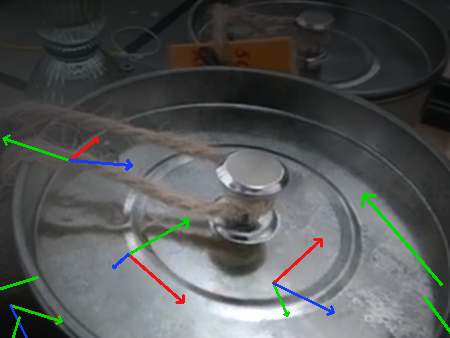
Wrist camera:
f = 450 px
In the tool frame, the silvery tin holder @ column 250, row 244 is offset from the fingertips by 0 cm to the right, 2 cm up and 1 cm back.
